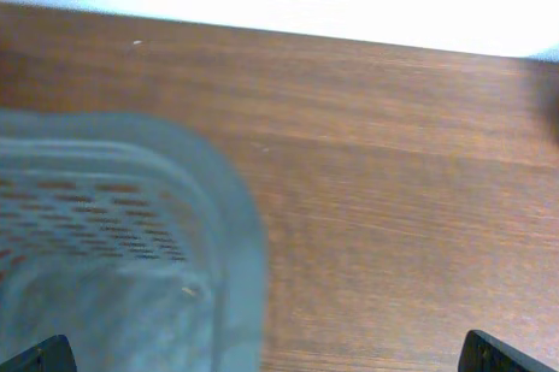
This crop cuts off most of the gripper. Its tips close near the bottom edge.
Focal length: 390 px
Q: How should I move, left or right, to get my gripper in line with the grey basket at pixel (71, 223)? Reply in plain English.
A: Relative to the gripper, the grey basket at pixel (71, 223) is on the left.
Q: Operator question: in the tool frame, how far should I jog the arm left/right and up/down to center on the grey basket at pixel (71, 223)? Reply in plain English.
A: In the end effector's frame, pointing the fingers straight at the grey basket at pixel (71, 223) calls for a shift of 0.149 m to the left and 0.061 m down.
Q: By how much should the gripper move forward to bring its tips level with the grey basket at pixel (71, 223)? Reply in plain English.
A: The forward offset of the grey basket at pixel (71, 223) from the gripper's fingertips along the gripper's axis is 0.190 m.
